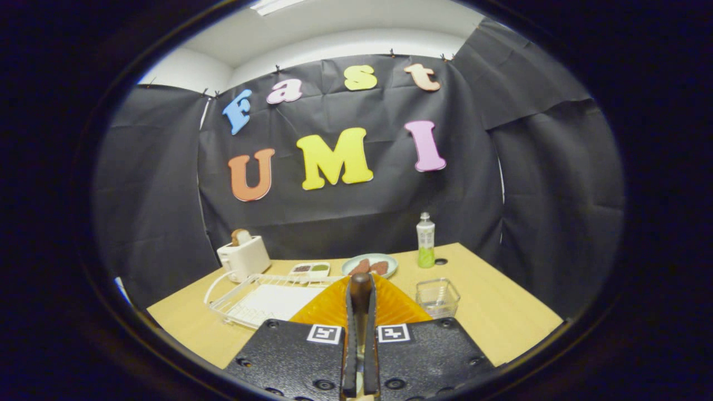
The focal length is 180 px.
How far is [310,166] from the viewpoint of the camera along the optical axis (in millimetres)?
832

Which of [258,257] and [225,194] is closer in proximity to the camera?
[258,257]

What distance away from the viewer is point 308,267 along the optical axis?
2.114ft

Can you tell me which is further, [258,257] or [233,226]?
[233,226]

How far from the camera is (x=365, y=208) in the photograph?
2.765 feet

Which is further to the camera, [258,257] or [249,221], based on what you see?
[249,221]

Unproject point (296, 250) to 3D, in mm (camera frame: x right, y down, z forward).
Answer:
(-339, 273, 860)

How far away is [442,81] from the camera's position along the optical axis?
2.383 feet

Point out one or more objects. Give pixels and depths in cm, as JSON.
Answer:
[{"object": "bottle", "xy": [426, 240], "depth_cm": 54.6}]

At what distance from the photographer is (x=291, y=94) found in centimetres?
77.3

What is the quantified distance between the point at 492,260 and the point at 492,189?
1.600 ft

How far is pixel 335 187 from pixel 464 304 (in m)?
0.750

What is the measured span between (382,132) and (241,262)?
2.923ft

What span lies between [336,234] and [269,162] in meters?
0.545

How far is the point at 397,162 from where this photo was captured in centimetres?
82.3

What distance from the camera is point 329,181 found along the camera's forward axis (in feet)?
2.764

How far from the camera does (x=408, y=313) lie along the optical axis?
0.246 feet

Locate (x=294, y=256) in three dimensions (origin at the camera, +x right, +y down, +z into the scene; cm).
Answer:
(-35.0, 31.0, 86.2)
